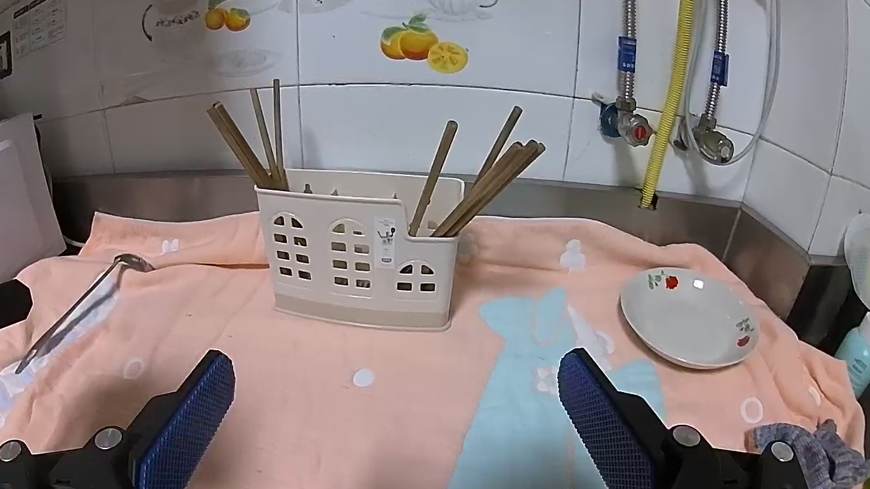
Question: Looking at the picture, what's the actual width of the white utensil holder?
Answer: I'd say 7.3 inches.

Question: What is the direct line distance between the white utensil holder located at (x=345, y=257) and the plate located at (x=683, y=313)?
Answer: Around 15.6 inches, point to point.

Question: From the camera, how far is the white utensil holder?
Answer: I'd estimate 14.6 inches.

